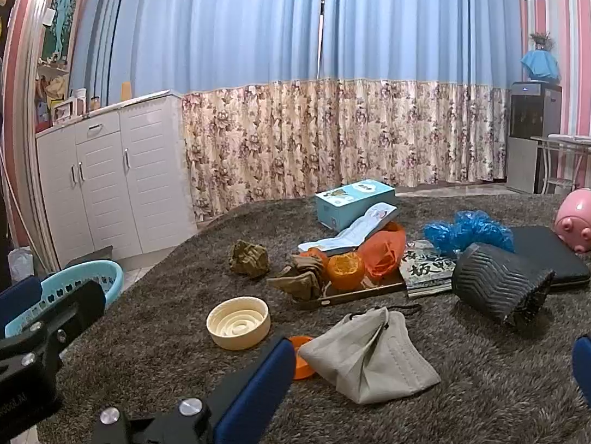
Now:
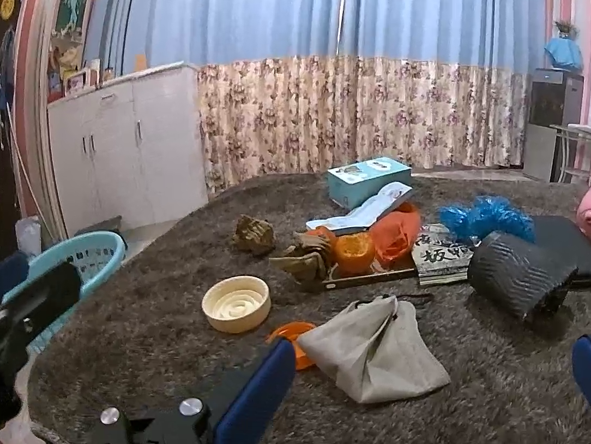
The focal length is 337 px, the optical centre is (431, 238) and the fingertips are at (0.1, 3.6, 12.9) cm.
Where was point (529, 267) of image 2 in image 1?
[507, 274]
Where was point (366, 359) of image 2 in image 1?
[362, 365]
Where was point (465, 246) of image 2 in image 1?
[449, 259]
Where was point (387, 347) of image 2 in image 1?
[380, 353]
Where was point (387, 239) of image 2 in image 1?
[375, 257]
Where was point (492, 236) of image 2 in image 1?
[472, 247]
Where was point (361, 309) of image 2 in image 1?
[355, 320]
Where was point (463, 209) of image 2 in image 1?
[446, 225]
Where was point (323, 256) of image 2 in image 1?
[316, 275]
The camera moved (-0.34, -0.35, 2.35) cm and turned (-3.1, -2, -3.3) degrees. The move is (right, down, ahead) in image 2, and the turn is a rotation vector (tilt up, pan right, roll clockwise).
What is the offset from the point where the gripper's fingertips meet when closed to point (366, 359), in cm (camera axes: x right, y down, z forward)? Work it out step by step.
Same point in image 1: (362, 365)
Lens distortion: small
Without the rotation = (362, 365) rotated by (3.1, 2, 3.3) degrees = (369, 340)
Shift in y = 340 - 359 = -19 px
Pixels from centre = 340 - 238 = 102 px
Depth = (focal length * move down - pixels from centre * move ahead) / shift = (337 * (-0.35) - 102 * 2.35) / (-19) = (-117.95 - 239.7) / (-19) = -357.65 / (-19) = 18.8 cm
Right of the camera ~ -3.9 cm
Down from the camera ~ 7.2 cm
Offset = (right, down, depth) - fingertips = (-3.9, 7.2, 18.8) - (0.1, 3.6, 12.9) = (-4.0, 3.6, 5.9) cm
Would closing now pinch that exact spot? no
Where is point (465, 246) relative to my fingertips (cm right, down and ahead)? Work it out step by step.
Same point in image 1: (449, 259)
Lens distortion: small
Without the rotation = (449, 259) rotated by (3.1, 2, 3.3) degrees = (460, 242)
Shift in x = 460 - 465 = -5 px, too small to triangulate
Depth by eye ~ 34.9 cm
Right of the camera = (x - centre x) * depth / focal length = (465 - 431) * 34.9 / 337 = 3.5 cm
Down from the camera = (y - centre y) * depth / focal length = (246 - 238) * 34.9 / 337 = 0.8 cm
Offset = (right, down, depth) - fingertips = (3.5, 0.8, 34.9) - (0.1, 3.6, 12.9) = (3.4, -2.8, 22.0) cm
Would closing now pinch that exact spot? no
